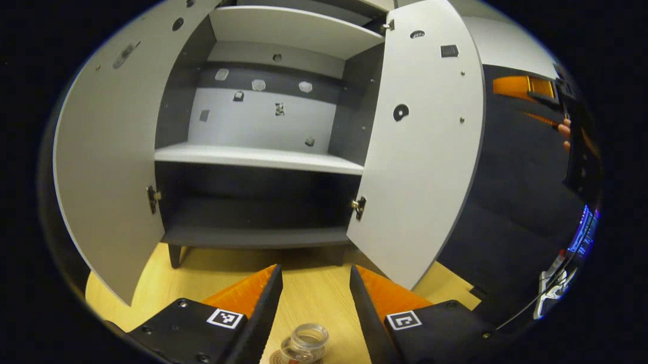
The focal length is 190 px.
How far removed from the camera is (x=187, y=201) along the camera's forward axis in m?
0.438

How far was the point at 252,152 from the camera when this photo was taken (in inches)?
17.00

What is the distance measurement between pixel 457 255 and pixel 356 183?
3.469ft

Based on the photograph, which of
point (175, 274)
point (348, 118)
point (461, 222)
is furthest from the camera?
point (461, 222)

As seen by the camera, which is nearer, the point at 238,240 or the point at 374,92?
the point at 238,240

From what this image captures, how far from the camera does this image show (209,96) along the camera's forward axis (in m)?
0.461

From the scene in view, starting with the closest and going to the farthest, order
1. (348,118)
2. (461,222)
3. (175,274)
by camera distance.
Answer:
(175,274)
(348,118)
(461,222)

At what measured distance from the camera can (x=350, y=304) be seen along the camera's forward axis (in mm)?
349

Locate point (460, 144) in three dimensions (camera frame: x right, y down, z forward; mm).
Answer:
(195, -62, 216)

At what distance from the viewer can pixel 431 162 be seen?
26.5cm

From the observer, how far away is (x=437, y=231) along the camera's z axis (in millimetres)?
241

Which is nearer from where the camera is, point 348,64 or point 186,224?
point 186,224

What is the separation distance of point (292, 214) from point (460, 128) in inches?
18.04

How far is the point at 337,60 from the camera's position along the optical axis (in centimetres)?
58.0

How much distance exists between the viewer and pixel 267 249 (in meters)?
0.497

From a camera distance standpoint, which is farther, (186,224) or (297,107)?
(297,107)

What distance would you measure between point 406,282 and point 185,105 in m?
0.697

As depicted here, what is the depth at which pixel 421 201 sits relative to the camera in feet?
0.915

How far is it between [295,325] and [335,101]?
752mm

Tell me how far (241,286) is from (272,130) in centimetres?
56.5

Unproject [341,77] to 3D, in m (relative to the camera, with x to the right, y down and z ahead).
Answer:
(0.067, -0.442, 0.605)

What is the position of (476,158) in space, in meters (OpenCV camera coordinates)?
(0.204, -0.038, 0.193)

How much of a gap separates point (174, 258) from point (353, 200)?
0.482m
